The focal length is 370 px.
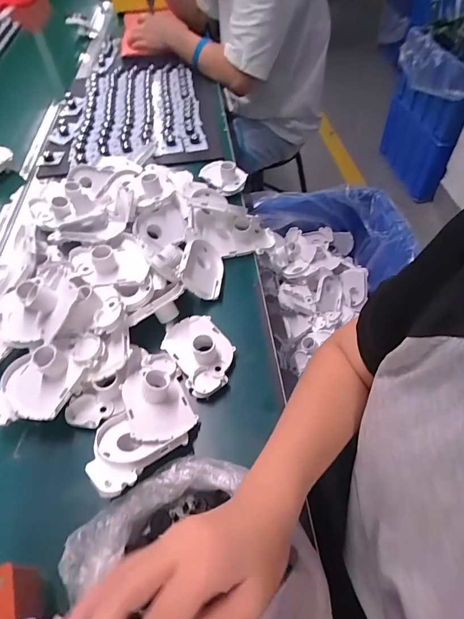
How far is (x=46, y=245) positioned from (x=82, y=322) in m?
0.186

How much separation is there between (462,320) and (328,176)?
1.322 m

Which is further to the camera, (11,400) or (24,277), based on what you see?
(24,277)

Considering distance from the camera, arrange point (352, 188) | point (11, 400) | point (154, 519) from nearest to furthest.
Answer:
point (154, 519) → point (11, 400) → point (352, 188)

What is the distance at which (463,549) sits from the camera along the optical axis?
0.225 meters

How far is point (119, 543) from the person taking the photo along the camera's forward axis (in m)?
0.310

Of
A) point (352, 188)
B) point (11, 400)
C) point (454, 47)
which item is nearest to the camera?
point (11, 400)

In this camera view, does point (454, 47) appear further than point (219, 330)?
Yes

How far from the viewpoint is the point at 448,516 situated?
0.236 metres

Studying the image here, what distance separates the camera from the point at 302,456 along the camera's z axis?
11.24 inches

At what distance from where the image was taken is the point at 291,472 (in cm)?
26.9

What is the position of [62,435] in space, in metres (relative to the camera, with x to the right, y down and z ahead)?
(-0.181, 0.134, 0.393)

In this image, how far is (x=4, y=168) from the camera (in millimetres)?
677

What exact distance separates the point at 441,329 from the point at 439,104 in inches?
56.74

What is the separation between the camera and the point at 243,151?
42.33 inches

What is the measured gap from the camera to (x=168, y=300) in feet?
1.469

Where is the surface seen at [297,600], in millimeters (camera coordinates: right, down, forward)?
(49, 219, 279)

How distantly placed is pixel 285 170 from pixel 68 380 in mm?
1077

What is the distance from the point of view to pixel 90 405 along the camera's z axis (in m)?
0.402

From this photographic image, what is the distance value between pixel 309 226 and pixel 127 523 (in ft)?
2.463

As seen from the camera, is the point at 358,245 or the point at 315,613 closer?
the point at 315,613

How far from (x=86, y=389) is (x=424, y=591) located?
346 millimetres

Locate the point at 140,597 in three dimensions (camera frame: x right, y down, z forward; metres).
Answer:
(-0.047, 0.148, 0.191)
